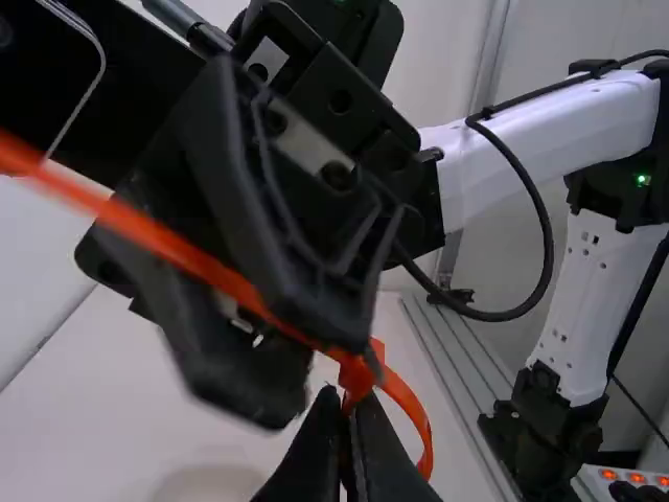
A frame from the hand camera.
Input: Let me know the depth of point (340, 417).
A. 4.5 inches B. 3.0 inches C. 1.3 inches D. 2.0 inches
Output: B
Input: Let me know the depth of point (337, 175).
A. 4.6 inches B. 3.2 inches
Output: A
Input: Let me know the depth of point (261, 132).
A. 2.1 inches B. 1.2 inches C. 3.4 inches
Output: C
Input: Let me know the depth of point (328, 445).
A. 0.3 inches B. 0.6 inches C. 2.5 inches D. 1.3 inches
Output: C
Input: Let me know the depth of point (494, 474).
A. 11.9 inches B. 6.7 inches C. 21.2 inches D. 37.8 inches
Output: C
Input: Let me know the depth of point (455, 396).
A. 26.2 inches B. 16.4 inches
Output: A
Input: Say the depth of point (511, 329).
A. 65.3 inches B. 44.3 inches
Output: B
